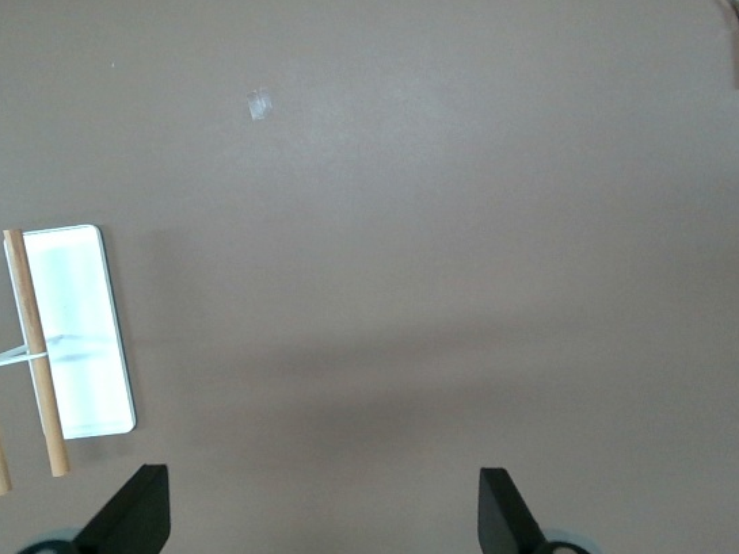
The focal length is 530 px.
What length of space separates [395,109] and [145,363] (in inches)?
15.73

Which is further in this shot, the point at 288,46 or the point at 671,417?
the point at 671,417

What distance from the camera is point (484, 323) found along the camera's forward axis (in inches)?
23.18

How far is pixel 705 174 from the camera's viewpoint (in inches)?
22.39

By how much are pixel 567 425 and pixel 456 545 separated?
194 millimetres

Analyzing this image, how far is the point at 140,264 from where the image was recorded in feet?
1.910

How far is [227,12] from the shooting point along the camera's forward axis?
21.63 inches

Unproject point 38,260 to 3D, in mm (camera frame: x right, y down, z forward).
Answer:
(-372, -18, 579)

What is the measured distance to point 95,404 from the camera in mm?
598

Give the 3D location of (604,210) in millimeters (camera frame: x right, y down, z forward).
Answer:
(254, -72, 574)

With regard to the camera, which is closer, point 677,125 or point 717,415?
point 677,125

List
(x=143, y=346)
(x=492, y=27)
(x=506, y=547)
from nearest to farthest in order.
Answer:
(x=506, y=547) < (x=492, y=27) < (x=143, y=346)

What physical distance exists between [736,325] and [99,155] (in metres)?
0.730

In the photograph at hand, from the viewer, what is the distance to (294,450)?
608mm

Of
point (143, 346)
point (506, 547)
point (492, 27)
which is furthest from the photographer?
point (143, 346)

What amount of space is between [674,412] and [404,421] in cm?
30.8

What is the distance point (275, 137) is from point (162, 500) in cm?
47.3

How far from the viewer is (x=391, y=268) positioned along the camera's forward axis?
22.91 inches

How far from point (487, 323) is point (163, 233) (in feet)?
1.226

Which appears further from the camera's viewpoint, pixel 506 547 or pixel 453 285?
pixel 453 285

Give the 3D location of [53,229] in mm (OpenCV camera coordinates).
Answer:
(-352, -53, 575)

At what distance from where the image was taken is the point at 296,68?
1.825 ft

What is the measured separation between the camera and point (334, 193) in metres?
0.572
